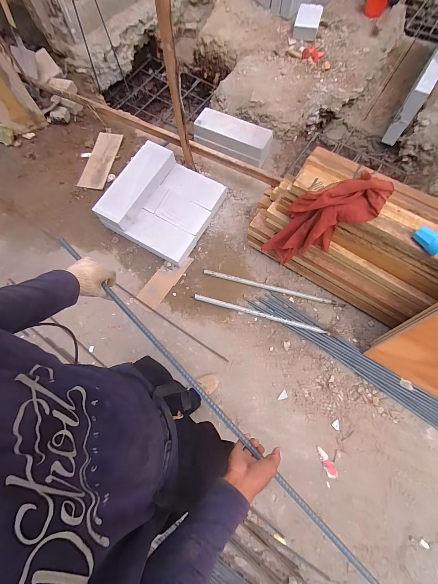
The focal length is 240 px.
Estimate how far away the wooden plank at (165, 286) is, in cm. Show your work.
Endpoints: (189, 257), (149, 307)
Physical span ≈ 40.7 cm
Span in the image = √((189 − 149)² + (307 − 257)²) = 64 px
Distance = focal length × physical span / span in the image = 240 × 40.7 / 64 = 152.6 cm
